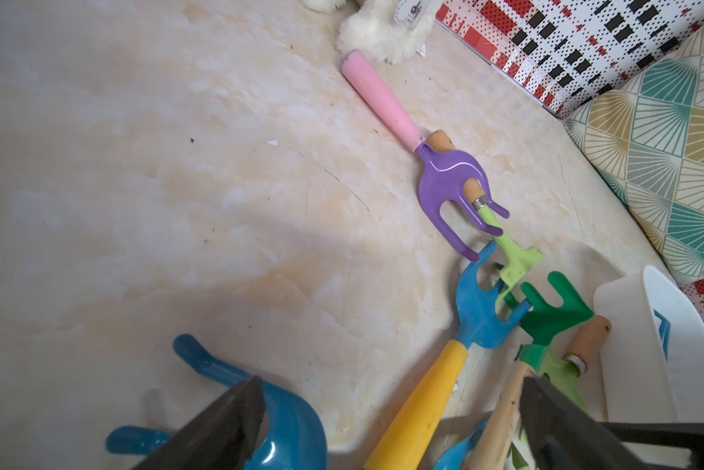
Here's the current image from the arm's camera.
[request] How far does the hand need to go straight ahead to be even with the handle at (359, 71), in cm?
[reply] 23.0 cm
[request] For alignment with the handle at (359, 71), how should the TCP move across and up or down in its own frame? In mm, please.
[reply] Left 28 mm, up 98 mm
